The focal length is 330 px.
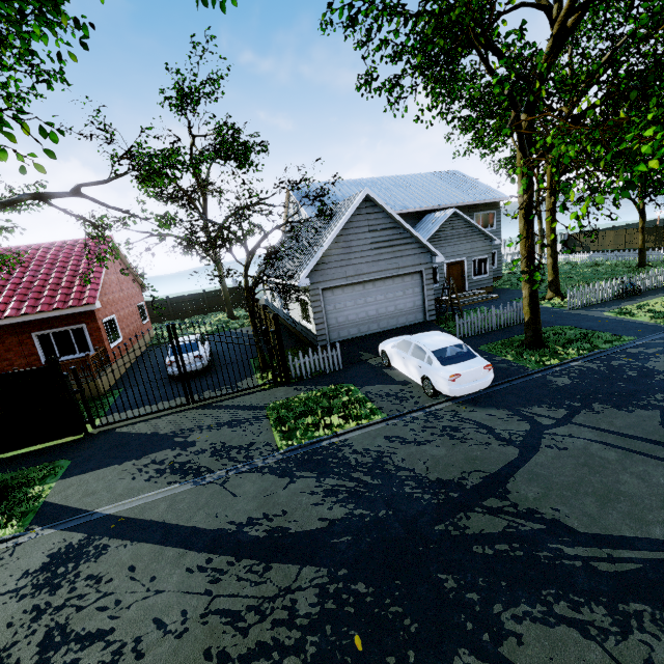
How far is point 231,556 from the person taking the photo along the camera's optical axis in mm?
5512

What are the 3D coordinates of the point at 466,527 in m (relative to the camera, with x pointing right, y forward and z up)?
(2.18, 5.39, -3.18)

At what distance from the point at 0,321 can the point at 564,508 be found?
62.7 feet

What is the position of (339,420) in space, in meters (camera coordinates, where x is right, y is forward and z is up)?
(0.22, 9.18, -2.45)

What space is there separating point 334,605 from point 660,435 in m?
7.30

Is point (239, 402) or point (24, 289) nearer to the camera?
point (239, 402)

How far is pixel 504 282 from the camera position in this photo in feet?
83.8

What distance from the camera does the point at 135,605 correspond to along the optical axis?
493 centimetres

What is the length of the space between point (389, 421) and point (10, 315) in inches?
606

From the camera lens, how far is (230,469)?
7922 mm

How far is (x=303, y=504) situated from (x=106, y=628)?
3.26m

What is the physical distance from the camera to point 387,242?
14.6 m

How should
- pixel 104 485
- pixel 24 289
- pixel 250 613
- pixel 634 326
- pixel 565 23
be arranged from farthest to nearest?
pixel 24 289 > pixel 634 326 > pixel 565 23 > pixel 104 485 > pixel 250 613

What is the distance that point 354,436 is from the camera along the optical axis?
28.0 feet

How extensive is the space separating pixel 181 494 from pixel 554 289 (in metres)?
20.0

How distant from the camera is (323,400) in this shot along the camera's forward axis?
10.5 metres

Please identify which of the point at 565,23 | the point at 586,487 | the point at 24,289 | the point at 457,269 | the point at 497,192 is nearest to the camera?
the point at 586,487

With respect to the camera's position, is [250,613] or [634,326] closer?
[250,613]

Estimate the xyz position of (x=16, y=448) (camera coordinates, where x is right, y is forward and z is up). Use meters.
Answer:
(-9.53, 10.02, -3.52)

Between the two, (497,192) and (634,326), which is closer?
(634,326)

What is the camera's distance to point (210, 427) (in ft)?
32.4

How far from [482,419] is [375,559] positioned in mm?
4729

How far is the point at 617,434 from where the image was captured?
707 cm
